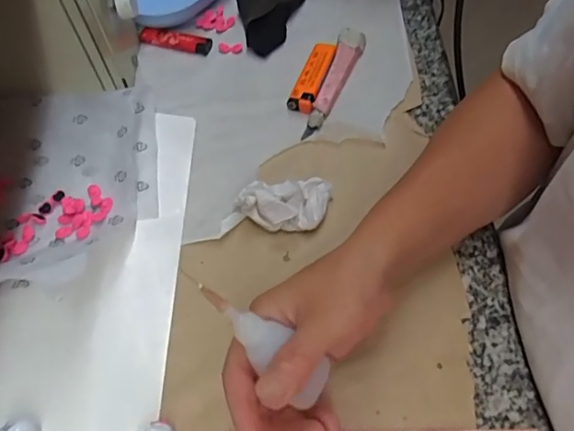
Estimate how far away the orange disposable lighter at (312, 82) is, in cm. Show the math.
Edges: (325, 42), (297, 111)
Real span across the line of sight: about 6.9 cm
Apparent span = sqrt((325 - 297)^2 + (111 - 42)^2) = 74 px
Focal length: about 520 px
Distance = focal length * real span / apparent span = 520 * 6.9 / 74 = 48.5 cm
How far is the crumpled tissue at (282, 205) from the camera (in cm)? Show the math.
Edges: (233, 205), (331, 198)
Real span across the line of sight: about 7.7 cm
Apparent span = sqrt((331 - 233)^2 + (205 - 198)^2) = 98 px
Distance = focal length * real span / apparent span = 520 * 7.7 / 98 = 40.9 cm
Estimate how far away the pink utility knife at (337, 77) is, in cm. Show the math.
Edges: (351, 29), (311, 135)
Real span across the line of sight: about 10.5 cm
Apparent span = sqrt((351 - 311)^2 + (135 - 29)^2) = 113 px
Distance = focal length * real span / apparent span = 520 * 10.5 / 113 = 48.3 cm
